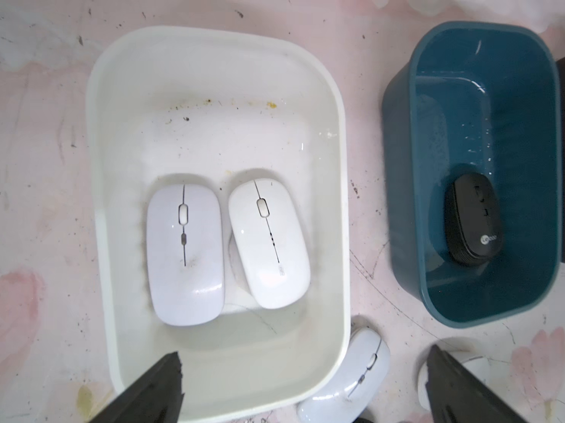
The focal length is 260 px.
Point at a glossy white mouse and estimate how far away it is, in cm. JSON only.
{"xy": [185, 220], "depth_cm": 20.2}
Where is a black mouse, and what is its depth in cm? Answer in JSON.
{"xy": [472, 220], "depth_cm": 26.8}
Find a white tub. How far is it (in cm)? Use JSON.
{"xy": [256, 96], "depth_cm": 23.1}
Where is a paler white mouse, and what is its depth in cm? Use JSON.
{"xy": [329, 410], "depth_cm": 24.7}
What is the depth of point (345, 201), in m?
0.191
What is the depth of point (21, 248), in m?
0.196
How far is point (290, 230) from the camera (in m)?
0.220
